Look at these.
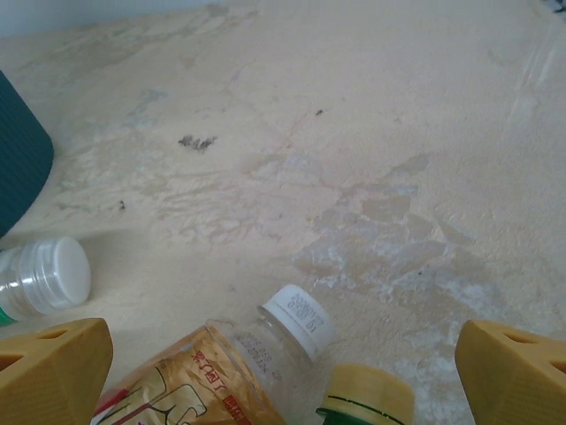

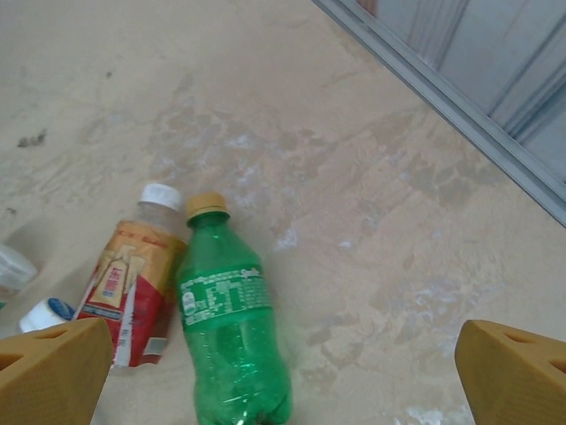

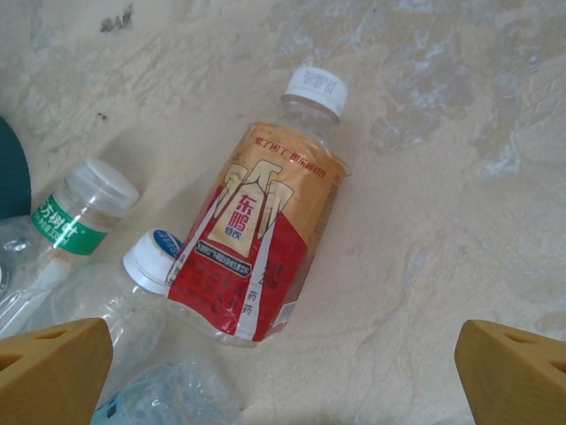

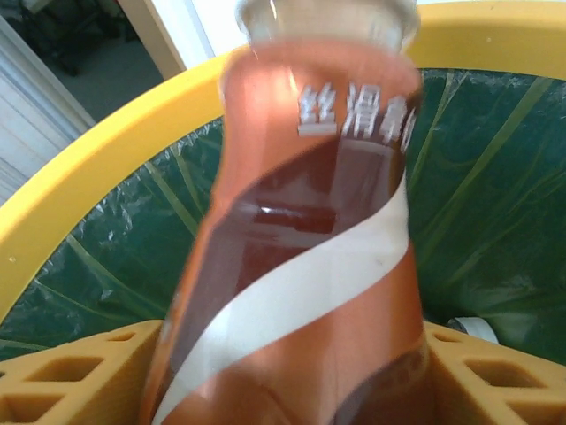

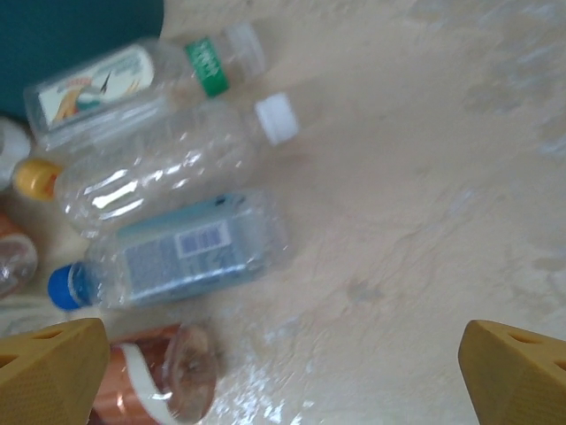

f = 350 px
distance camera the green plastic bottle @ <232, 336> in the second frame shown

210 mm.

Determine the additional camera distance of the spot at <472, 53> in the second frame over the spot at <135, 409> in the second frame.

67 mm.

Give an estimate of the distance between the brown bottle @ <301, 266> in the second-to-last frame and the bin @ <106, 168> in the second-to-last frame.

100 mm.

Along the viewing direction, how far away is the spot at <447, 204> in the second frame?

279 mm.

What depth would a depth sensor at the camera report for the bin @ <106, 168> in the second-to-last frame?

131 mm.

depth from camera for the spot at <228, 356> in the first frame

115 mm.

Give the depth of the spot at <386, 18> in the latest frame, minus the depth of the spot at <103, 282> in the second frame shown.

42 mm.

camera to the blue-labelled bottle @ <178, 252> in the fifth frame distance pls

205 mm.

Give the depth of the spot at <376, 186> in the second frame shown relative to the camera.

290 mm.

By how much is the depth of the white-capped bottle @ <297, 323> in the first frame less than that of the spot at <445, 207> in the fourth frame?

41 mm.

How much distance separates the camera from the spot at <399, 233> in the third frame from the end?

184 mm.

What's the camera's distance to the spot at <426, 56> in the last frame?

258 mm.

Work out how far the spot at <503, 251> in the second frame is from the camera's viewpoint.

263 mm.

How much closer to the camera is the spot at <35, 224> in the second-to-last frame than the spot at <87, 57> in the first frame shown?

282 mm.

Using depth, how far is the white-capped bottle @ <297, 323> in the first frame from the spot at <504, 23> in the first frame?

343 mm.

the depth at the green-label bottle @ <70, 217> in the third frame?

201 mm.

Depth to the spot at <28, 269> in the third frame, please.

197 mm.

